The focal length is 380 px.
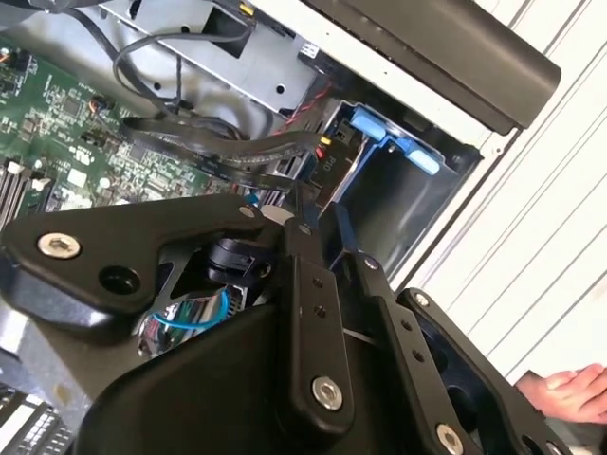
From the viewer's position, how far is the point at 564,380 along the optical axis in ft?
1.863

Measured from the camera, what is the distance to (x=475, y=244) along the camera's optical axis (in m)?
0.364

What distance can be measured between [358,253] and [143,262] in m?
0.075

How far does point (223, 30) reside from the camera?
0.207 meters

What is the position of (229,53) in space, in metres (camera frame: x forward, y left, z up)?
(0.213, 0.042, 0.098)

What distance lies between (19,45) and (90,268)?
317 millimetres

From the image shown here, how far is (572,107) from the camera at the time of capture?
1.040ft

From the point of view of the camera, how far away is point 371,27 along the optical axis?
0.481 feet

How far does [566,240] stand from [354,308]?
350mm

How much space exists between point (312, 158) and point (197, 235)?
0.333ft

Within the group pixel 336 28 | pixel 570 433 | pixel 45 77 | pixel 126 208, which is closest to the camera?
pixel 126 208

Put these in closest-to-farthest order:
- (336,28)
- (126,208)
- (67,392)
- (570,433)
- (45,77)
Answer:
1. (67,392)
2. (126,208)
3. (336,28)
4. (45,77)
5. (570,433)

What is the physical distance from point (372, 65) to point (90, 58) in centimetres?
25.3

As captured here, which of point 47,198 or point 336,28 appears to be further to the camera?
point 47,198

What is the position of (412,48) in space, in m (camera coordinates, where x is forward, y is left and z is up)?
(0.149, -0.044, 0.071)

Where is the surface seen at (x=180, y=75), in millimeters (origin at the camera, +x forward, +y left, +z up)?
(297, 96, 120)

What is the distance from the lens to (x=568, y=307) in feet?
1.291

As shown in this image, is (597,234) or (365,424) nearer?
(365,424)

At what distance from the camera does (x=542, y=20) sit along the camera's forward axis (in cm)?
29.2

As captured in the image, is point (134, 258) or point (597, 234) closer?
point (134, 258)

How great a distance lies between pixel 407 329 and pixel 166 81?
28.6cm

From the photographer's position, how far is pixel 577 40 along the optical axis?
0.297 metres

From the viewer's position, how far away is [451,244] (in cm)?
36.4
